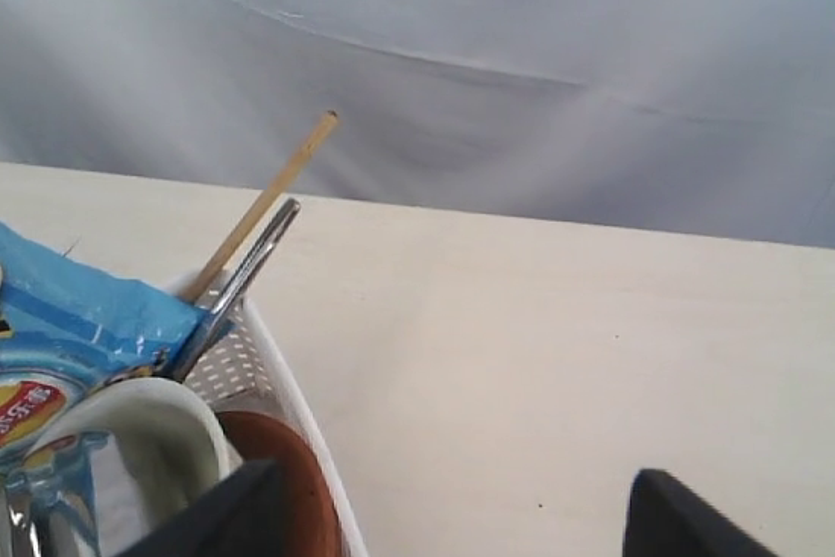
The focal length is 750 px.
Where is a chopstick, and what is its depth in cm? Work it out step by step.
Location: (290, 170)
Opposite edges: (185, 301), (334, 114)
Size in pixels = sqrt((334 - 185)^2 + (301 - 114)^2) = 239 px
Physical size ≈ 10.5 cm
Distance from the camera = focal length * physical size / size in pixels = 750 * 10.5 / 239 = 32.9 cm
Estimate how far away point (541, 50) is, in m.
0.66
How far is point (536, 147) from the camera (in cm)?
74.4
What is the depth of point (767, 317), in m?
0.38
